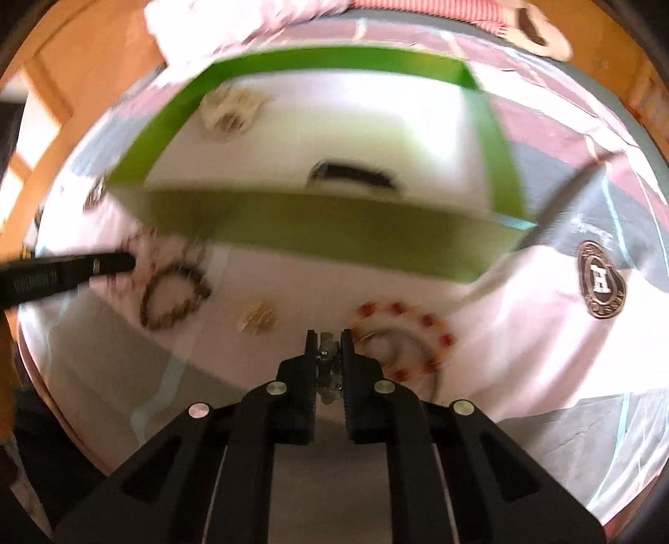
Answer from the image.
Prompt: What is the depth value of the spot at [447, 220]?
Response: 10.2 cm

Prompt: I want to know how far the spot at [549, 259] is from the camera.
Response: 15.2 cm

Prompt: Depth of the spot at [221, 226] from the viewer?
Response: 15.4 cm

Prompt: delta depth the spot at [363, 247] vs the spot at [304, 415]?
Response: 7.4 cm

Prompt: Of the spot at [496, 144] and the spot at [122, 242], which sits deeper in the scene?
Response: the spot at [122, 242]

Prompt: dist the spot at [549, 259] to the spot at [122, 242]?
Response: 39.6 cm

